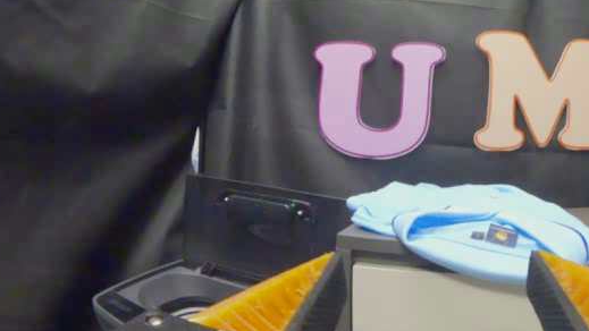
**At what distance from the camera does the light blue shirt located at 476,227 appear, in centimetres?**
approximately 32.5cm

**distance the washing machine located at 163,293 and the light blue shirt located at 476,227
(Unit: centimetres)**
approximately 57.4cm

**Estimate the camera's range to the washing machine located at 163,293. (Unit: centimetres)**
approximately 63.6cm

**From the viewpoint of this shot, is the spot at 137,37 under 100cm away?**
yes

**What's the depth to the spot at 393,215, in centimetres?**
approximately 38.8cm

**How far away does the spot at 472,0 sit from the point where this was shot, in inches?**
approximately 29.7in

